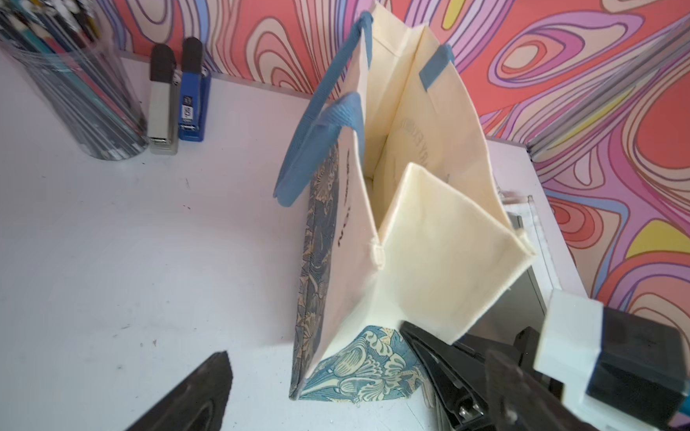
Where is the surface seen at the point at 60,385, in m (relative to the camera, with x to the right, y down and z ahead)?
(-0.285, 0.159, 0.272)

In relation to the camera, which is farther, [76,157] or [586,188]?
[586,188]

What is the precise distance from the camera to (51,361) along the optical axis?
0.910ft

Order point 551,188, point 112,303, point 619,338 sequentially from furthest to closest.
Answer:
point 551,188 → point 112,303 → point 619,338

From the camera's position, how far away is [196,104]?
41.1cm

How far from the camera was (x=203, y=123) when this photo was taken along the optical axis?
0.439m

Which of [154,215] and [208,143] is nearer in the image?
[154,215]

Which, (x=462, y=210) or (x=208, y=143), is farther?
(x=208, y=143)

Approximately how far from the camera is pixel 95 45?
272 mm

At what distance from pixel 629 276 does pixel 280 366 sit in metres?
0.747

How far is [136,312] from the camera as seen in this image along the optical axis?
31.5cm

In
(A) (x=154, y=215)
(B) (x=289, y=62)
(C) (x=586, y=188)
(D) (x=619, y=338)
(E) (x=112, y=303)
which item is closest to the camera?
(D) (x=619, y=338)

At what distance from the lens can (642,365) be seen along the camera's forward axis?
99mm

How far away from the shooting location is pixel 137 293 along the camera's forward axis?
0.324 meters

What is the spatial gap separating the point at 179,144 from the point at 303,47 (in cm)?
27.2

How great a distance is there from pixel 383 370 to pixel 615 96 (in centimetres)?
81.5

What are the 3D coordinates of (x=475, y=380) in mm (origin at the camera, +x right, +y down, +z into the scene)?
(87, 103, 170)

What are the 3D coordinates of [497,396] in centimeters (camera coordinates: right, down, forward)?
(5.1, 5.6, 8.4)

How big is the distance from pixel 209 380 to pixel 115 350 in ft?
1.016

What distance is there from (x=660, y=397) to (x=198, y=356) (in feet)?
1.242

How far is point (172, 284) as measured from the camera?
33.8 centimetres

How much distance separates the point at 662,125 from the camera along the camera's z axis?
20.71 inches

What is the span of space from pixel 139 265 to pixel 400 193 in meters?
0.361
